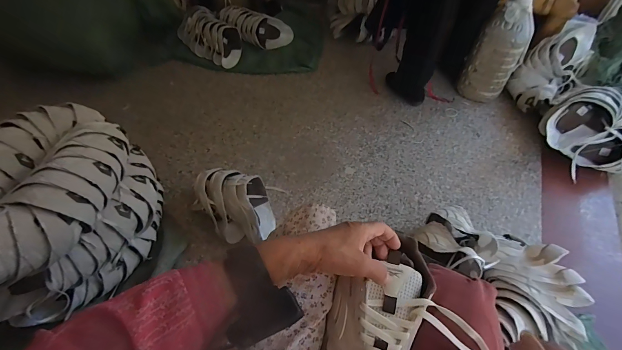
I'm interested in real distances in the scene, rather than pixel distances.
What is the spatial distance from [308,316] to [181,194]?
0.799 meters

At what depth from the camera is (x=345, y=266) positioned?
0.314 metres

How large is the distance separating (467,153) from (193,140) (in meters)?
1.073

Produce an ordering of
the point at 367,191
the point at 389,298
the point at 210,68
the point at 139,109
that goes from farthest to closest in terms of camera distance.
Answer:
1. the point at 210,68
2. the point at 139,109
3. the point at 367,191
4. the point at 389,298

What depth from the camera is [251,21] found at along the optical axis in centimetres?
162.7

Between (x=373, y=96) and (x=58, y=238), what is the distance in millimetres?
1201

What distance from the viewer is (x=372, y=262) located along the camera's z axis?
12.53 inches

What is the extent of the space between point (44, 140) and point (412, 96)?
1.282m

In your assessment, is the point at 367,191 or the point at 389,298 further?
the point at 367,191

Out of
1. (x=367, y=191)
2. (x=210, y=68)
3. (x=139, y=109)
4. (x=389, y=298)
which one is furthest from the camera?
(x=210, y=68)

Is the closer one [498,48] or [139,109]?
[498,48]

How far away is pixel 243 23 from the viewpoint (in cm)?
161.8

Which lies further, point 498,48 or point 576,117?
point 498,48

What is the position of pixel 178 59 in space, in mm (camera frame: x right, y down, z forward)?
(-665, -579, 1504)

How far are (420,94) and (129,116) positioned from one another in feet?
4.084

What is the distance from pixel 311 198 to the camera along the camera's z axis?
1023 millimetres

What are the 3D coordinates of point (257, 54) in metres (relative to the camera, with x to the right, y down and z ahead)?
(-0.292, -0.657, 1.630)

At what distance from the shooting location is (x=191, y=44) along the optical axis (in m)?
1.573

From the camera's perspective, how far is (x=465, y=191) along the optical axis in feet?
3.425

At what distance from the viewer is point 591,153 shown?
108.4cm

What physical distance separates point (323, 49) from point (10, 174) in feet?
4.460

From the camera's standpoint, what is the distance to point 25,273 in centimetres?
57.9

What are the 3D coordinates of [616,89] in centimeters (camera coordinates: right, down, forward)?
(106.7, -29.9, 104.6)
